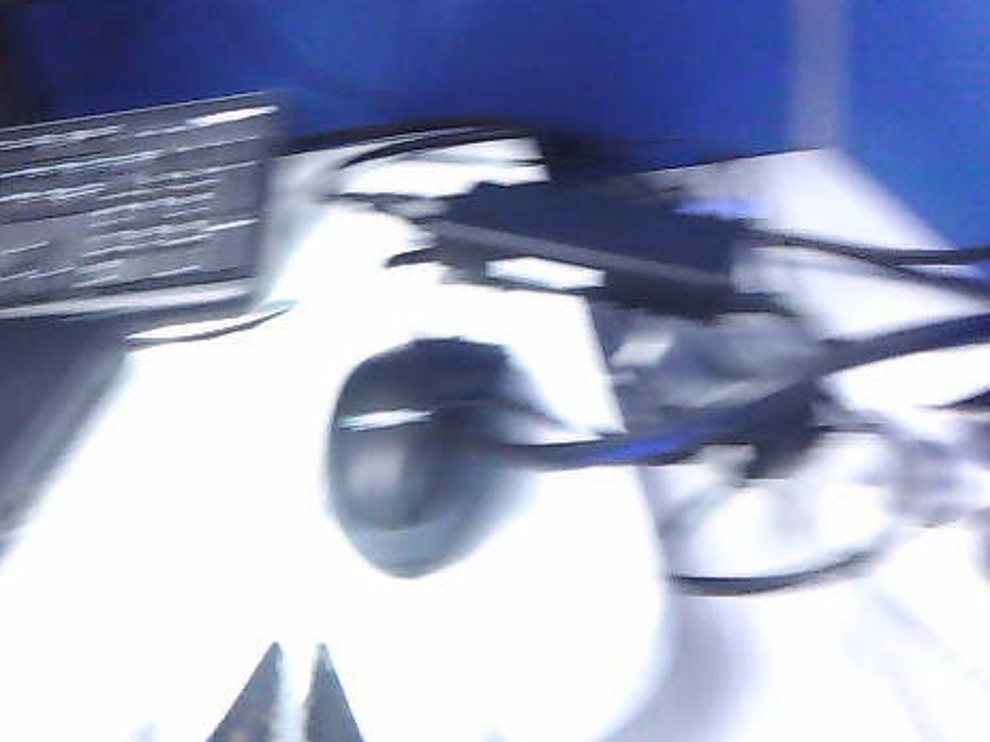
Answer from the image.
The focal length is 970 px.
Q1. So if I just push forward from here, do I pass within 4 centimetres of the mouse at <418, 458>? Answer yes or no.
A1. No.

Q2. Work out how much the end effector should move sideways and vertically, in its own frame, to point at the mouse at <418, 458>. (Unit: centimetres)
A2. Shift 1.5 centimetres to the right and 10.0 centimetres down.

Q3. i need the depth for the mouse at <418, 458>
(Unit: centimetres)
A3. Roughly 26.5 centimetres from the viewpoint.

